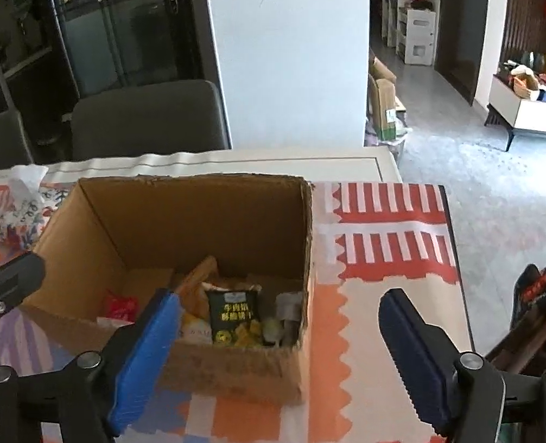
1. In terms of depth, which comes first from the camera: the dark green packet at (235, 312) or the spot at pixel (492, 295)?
the dark green packet at (235, 312)
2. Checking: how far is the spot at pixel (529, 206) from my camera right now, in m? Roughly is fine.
Estimated at 1.39m.
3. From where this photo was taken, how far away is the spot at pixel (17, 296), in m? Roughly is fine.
Looks like 0.11m.
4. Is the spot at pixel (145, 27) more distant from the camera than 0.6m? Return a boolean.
True
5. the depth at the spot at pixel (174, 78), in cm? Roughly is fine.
It's 135cm away.
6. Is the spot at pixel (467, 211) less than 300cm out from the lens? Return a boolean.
True
